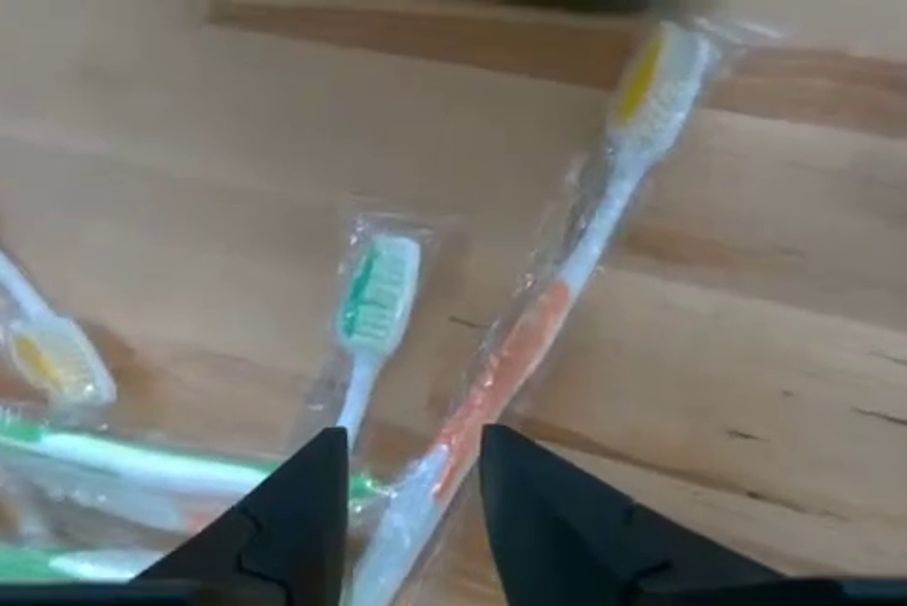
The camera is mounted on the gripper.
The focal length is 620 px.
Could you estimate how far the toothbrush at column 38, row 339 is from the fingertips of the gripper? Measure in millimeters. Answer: 123
